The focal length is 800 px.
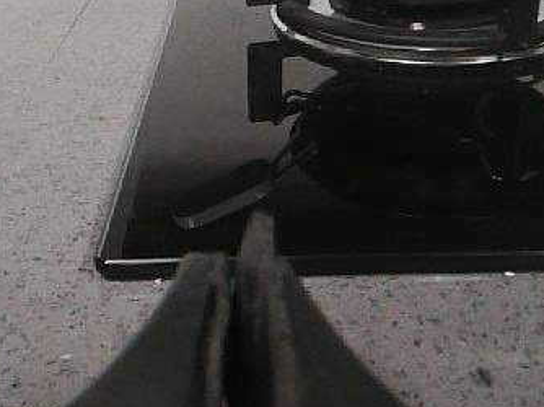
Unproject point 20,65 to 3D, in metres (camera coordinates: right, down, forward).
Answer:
(-0.133, -0.073, 0.414)

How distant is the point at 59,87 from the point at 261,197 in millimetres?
156

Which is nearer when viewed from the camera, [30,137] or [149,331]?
[149,331]

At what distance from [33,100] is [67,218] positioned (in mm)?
116

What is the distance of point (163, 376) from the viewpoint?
0.084 m

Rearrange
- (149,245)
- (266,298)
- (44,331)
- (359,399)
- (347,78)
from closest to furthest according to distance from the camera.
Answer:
(359,399) < (266,298) < (44,331) < (149,245) < (347,78)

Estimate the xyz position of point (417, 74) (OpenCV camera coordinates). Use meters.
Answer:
(0.068, -0.061, 0.373)

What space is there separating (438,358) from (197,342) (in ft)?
0.451

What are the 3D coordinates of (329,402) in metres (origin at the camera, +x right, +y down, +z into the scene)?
(0.006, 0.019, 0.079)

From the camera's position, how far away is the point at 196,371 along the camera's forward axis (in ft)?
0.283

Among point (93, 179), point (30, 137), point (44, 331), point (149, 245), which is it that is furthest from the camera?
point (30, 137)

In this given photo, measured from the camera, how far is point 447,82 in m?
0.364

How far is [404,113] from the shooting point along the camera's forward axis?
0.339 m

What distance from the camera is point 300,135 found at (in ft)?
1.064

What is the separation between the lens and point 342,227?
0.873ft

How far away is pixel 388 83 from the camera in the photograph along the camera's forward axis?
0.364 m

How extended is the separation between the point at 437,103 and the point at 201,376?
0.914 ft

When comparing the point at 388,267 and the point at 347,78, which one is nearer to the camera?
the point at 388,267

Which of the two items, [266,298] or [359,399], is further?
[266,298]

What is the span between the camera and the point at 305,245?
257mm

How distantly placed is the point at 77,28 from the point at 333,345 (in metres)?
0.408

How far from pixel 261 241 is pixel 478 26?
300 mm

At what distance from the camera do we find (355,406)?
3.15 inches
